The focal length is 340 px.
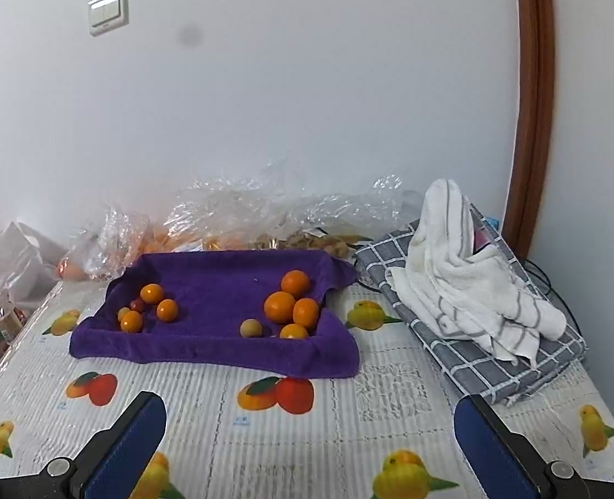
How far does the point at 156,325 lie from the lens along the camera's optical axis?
0.441 m

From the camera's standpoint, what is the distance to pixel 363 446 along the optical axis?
0.279m

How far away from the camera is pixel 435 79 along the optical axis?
53.0 cm

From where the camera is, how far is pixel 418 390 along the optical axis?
33.2 centimetres

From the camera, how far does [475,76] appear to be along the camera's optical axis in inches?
20.46

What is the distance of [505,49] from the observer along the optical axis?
1.595ft

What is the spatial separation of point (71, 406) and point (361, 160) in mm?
600

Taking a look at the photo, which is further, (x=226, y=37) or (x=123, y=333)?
(x=226, y=37)

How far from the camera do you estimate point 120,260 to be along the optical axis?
21.61 inches

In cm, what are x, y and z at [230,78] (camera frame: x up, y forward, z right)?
(30.9, 54.0, -13.4)

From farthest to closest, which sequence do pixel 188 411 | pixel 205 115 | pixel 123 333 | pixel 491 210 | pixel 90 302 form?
pixel 491 210 → pixel 205 115 → pixel 90 302 → pixel 123 333 → pixel 188 411

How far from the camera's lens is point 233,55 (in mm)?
522

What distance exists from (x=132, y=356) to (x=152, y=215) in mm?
361

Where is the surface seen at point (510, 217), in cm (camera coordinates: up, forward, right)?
(8.0, 61.8, 42.1)

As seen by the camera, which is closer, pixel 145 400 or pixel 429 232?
pixel 145 400

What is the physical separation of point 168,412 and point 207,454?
75 millimetres

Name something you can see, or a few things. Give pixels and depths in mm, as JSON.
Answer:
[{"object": "tablecloth", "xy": [303, 474], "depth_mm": 256}, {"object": "pale green fruit", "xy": [251, 328], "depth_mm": 404}, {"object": "purple towel", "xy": [215, 347], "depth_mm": 372}, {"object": "checked cloth", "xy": [464, 366], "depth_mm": 323}]

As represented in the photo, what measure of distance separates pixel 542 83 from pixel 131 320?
0.795 m
